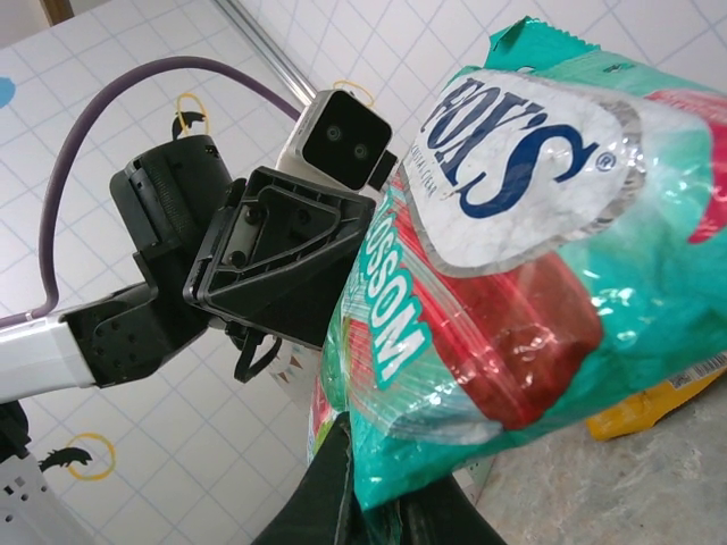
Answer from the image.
<question>Check: the spot at pixel <381, 174> nearer than 20 inches to camera?
1: No
2: Yes</question>
<answer>2</answer>
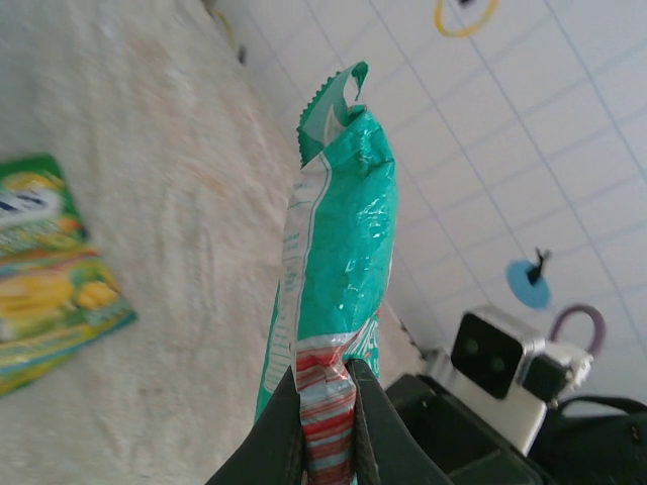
<question>Check: the spot at pixel <180, 239> nearer than 7 inches to camera?
1: No
2: Yes</question>
<answer>1</answer>
